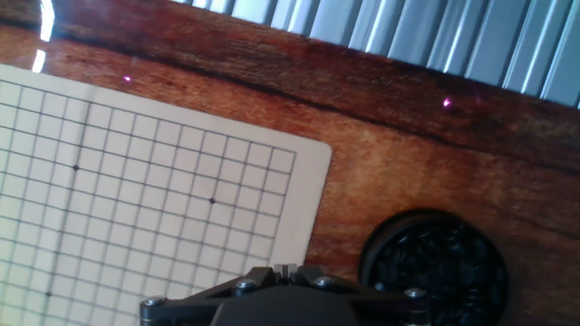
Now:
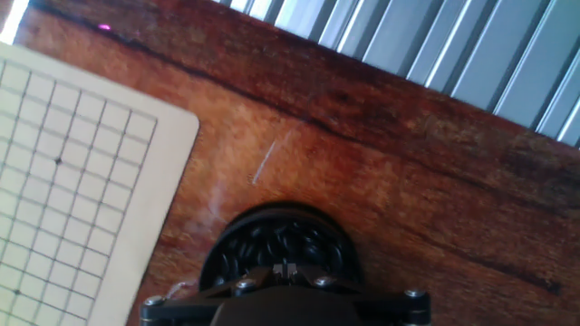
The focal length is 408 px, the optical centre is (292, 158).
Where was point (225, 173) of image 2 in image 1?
[357, 192]
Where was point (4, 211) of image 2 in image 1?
[164, 254]
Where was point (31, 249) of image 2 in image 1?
[191, 284]
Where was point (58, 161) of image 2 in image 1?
[211, 201]
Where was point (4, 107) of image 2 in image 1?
[161, 159]
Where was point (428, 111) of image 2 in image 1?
[527, 115]
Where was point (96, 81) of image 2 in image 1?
[239, 126]
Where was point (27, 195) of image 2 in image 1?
[185, 235]
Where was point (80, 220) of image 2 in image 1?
[234, 251]
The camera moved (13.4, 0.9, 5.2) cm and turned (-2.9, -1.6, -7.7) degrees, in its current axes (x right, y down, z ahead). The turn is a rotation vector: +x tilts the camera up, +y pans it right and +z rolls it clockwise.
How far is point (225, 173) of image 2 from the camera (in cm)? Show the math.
Same point in image 1: (357, 192)
Lens distortion: small
Without the rotation = (357, 192) rotated by (2.9, 1.6, 7.7) degrees = (365, 181)
Parallax in x = 365 - 225 = 140 px
Pixels from centre = 365 - 292 = 73 px
Depth = (focal length · move right - pixels from centre · move ahead) / parallax = (408 · 13.4 - 73 · 5.2) / 140 = (5467.2 - 379.6) / 140 = 5087.6 / 140 = 36.3 cm
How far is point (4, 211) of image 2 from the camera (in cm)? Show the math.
Same point in image 1: (164, 254)
Lens distortion: small
Without the rotation = (164, 254) rotated by (2.9, 1.6, 7.7) degrees = (167, 215)
Parallax in x = 167 - 4 = 163 px
Pixels from centre = 167 - 292 = -125 px
Depth = (focal length · move right - pixels from centre · move ahead) / parallax = (408 · 13.4 - (-125) · 5.2) / 163 = (5467.2 - (-650)) / 163 = 6117.2 / 163 = 37.5 cm
